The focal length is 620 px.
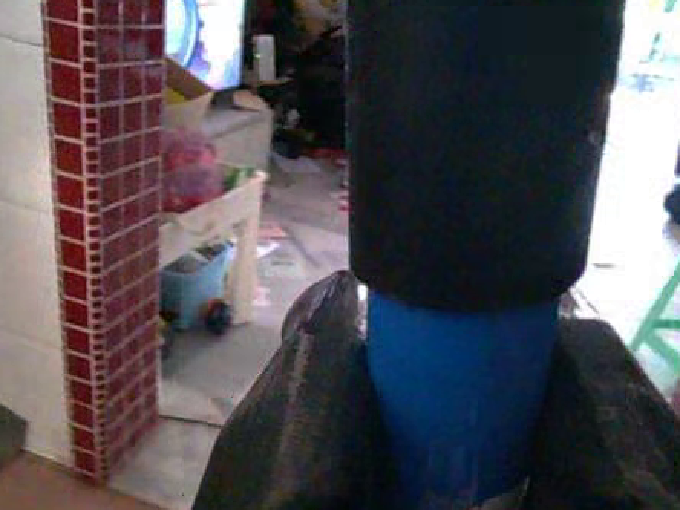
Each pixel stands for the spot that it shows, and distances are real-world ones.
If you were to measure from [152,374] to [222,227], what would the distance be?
0.33 m

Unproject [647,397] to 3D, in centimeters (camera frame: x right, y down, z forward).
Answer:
(3.2, 1.5, 6.3)

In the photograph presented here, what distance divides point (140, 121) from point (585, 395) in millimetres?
905

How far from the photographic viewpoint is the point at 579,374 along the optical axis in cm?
6.6

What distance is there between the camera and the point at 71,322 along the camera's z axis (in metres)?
0.91

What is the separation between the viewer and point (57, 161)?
2.704ft

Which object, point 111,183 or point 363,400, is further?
point 111,183

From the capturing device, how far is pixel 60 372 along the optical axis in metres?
0.97

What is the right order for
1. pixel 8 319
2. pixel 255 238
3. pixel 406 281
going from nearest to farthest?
pixel 406 281
pixel 8 319
pixel 255 238

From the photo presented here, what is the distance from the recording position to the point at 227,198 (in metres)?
1.26

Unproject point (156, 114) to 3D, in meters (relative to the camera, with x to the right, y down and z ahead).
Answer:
(-0.264, -0.204, 0.922)

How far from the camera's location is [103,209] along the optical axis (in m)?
0.86

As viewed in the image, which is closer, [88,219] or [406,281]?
[406,281]

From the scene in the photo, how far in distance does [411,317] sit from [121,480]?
3.627ft

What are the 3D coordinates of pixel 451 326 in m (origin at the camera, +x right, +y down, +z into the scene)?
(0.011, 0.007, 0.061)

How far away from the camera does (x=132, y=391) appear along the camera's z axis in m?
1.04

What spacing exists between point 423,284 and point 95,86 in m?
0.81

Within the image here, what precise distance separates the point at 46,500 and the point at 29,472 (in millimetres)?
70

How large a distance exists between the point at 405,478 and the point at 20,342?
41.02 inches

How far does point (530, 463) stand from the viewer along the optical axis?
0.07 metres

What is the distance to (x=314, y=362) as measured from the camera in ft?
0.21

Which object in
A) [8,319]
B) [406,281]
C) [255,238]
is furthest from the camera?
[255,238]
